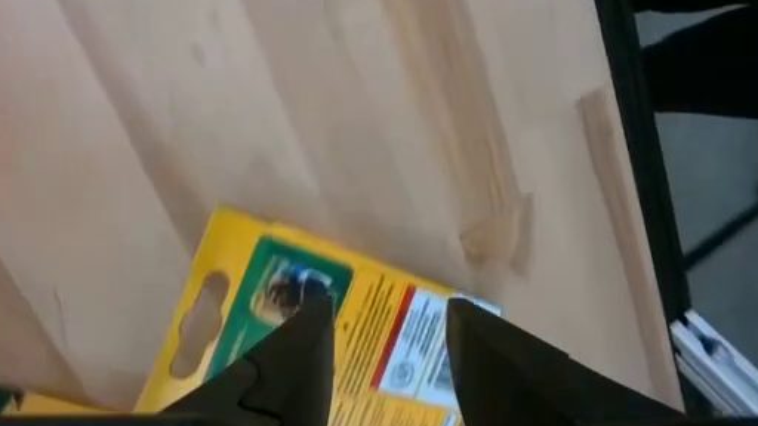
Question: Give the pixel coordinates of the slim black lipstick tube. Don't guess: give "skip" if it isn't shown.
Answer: skip

Question: How far should the end effector advance along its axis to be level with the flat yellow-and-green crayon box located at (367, 349), in cm? Round it. Don't guess: give "skip" if it isn't shown.
Answer: Approximately 4 cm.

